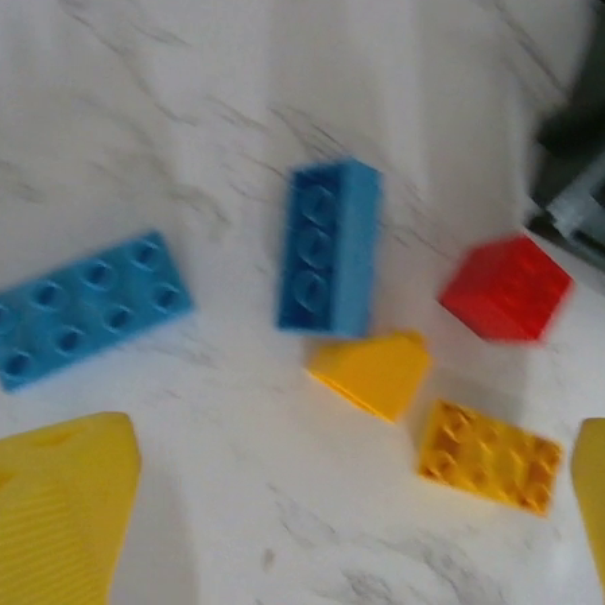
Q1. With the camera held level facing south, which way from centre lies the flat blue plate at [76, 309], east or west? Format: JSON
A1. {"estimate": "east"}

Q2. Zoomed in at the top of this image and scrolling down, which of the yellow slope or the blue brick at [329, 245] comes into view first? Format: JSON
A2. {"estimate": "the blue brick"}

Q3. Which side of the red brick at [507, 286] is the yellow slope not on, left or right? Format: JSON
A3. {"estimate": "right"}

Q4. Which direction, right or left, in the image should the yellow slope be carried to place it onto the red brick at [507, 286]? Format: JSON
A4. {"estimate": "right"}

